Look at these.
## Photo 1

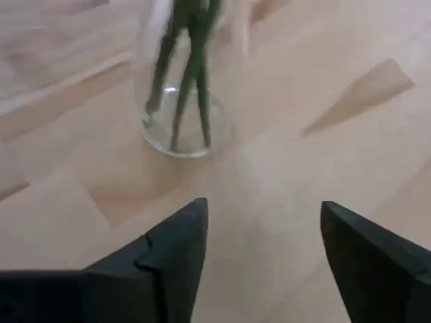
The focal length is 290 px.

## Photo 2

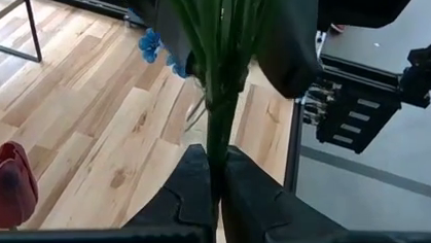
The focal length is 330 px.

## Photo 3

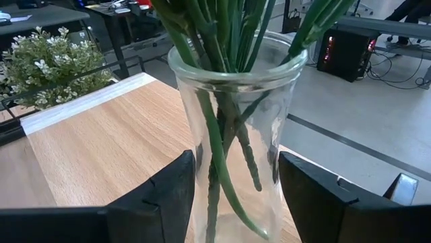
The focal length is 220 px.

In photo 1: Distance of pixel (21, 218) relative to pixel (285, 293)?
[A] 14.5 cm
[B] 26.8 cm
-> A
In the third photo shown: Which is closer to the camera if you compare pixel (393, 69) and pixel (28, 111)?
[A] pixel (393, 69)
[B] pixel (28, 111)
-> B
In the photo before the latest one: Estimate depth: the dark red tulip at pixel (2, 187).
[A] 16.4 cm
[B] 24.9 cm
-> A
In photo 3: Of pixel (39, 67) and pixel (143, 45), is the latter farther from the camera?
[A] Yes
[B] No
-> A
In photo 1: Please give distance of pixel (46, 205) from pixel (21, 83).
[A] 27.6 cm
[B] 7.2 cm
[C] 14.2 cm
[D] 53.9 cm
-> B
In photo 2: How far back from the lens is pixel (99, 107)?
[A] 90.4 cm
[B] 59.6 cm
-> B
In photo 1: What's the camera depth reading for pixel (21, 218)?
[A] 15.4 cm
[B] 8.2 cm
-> A
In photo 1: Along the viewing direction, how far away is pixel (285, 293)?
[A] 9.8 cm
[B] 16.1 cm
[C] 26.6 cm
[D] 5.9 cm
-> B
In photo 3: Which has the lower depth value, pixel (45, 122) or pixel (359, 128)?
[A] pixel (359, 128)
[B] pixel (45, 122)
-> B
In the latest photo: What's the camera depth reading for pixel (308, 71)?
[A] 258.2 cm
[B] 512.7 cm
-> A
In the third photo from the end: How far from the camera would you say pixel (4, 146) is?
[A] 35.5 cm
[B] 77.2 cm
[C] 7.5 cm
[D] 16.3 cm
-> D
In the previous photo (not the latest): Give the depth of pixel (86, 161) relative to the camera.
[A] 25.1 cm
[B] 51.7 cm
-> B
